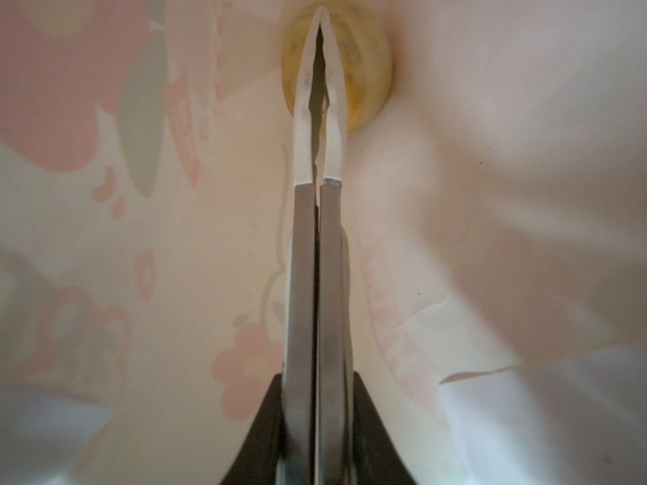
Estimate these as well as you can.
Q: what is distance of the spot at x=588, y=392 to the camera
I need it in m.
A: 0.103 m.
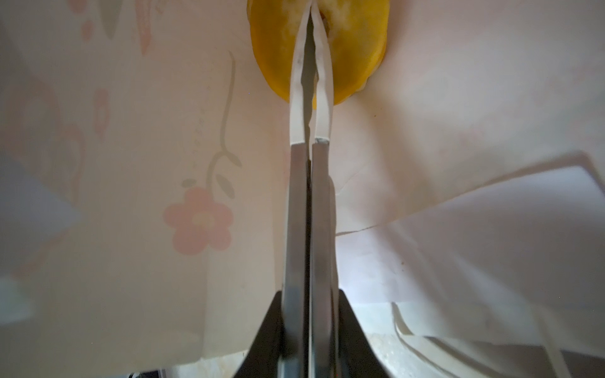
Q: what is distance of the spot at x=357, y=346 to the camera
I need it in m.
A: 0.064 m.
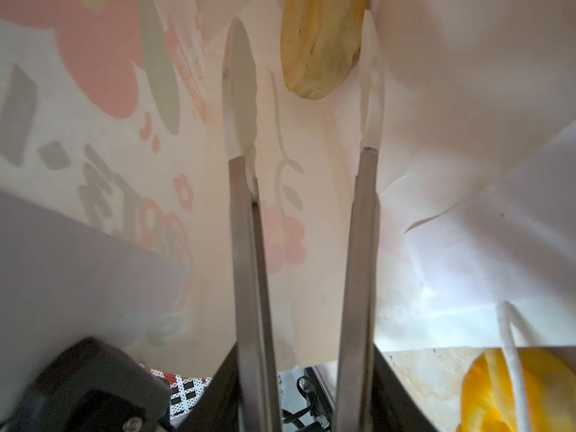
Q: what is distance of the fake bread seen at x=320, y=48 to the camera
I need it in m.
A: 0.144 m.
